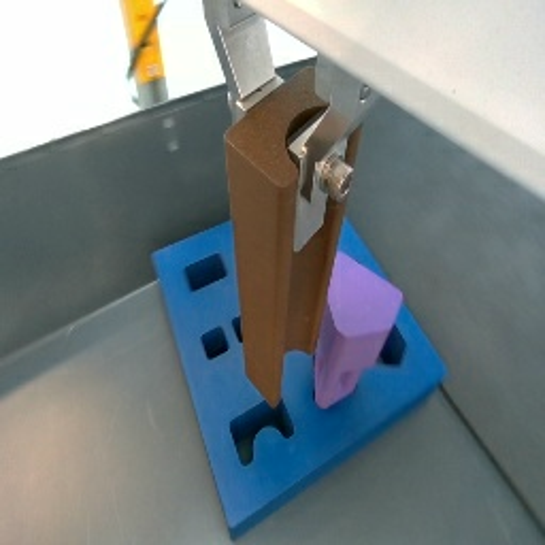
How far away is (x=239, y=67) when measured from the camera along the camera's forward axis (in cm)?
11.8

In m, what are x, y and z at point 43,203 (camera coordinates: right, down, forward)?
(-0.217, -0.051, 0.321)

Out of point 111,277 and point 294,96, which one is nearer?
point 294,96

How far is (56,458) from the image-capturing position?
313 mm

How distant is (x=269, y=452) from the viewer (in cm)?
27.8

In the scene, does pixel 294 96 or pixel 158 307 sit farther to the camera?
pixel 158 307

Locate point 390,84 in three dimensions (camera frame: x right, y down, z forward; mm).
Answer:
(27, -31, 73)

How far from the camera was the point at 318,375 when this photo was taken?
0.922 feet

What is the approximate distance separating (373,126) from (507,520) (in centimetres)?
35.3

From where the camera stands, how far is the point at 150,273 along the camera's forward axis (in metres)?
0.413

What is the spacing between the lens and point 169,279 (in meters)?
0.359

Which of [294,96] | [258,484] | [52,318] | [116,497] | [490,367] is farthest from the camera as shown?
[52,318]

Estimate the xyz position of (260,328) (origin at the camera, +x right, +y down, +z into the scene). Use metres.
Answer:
(-0.003, 0.022, 0.171)

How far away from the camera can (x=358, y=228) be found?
439 millimetres

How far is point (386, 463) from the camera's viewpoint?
325 mm

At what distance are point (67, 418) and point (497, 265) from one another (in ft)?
1.489

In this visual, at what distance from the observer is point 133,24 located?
342mm

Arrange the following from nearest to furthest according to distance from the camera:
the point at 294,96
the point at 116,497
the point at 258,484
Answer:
the point at 294,96, the point at 258,484, the point at 116,497

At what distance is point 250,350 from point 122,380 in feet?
0.724

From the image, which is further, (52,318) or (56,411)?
(52,318)

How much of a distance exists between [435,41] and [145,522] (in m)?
0.334

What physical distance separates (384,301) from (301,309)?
0.229ft

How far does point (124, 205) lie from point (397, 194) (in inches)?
12.68
